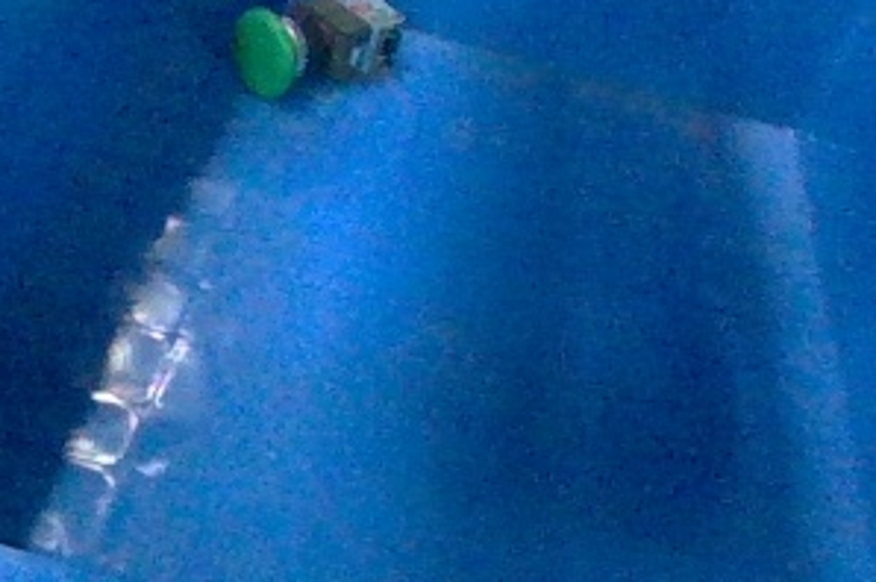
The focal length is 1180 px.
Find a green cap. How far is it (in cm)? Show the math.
Pixel: (271, 54)
Opposite edges: (270, 10), (270, 98)
Span in pixels = 98 - 10 = 88 px
Real span: about 3.9 cm
Distance from the camera = focal length * real span / span in pixels = 1180 * 3.9 / 88 = 52.3 cm
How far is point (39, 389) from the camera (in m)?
0.39
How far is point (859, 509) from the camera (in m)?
0.42
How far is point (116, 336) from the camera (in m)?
0.41
